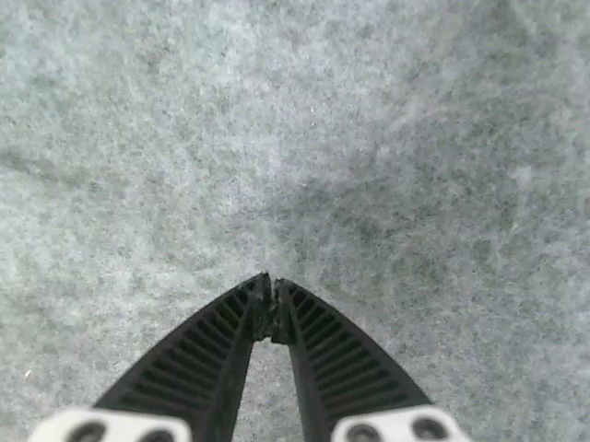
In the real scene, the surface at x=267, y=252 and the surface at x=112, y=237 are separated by 5.1 cm, point to point.
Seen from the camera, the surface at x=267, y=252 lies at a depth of 13.7 cm.
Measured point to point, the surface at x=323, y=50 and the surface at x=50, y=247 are 11.0 cm apart.
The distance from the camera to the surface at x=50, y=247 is 13.8 cm.
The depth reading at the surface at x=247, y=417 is 14.3 cm.
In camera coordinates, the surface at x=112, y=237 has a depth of 13.8 cm.
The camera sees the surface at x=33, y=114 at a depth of 13.4 cm.
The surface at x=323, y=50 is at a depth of 13.2 cm.
